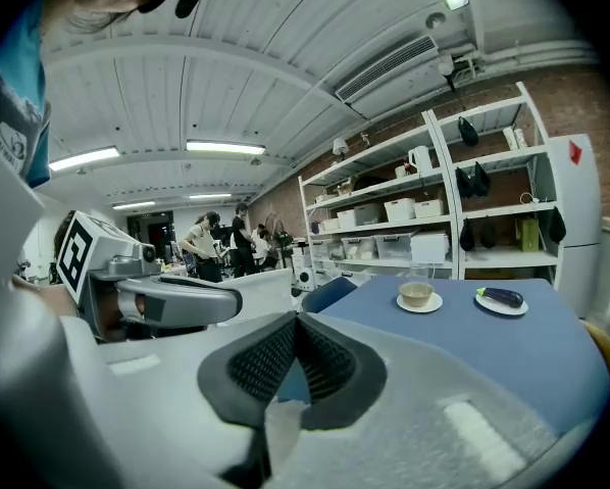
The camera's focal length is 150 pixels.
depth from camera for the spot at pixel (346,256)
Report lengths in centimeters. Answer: approximately 203.3 centimeters
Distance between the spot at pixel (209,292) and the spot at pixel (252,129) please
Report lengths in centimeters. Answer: approximately 282.0 centimeters
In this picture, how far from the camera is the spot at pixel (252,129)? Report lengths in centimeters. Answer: approximately 205.3 centimeters
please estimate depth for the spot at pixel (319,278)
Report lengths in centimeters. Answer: approximately 241.8 centimeters
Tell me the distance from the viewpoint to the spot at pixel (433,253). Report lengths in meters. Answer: approximately 1.164 meters
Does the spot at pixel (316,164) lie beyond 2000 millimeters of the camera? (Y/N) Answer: Y
